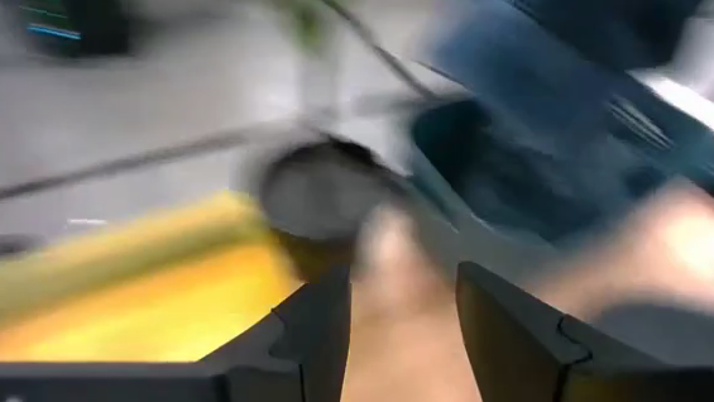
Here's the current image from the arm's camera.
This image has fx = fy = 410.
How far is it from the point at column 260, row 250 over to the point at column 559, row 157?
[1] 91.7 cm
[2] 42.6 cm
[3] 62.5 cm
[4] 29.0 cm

4

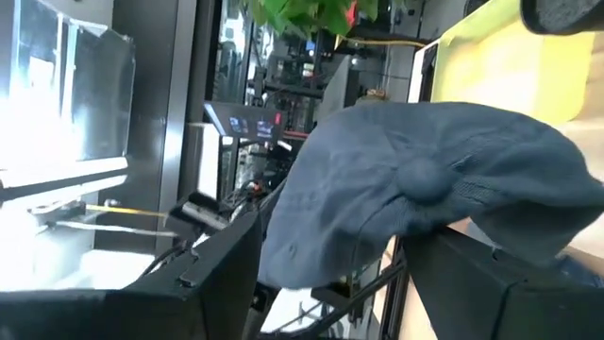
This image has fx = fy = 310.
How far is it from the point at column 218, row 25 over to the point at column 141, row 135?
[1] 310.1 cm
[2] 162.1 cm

2

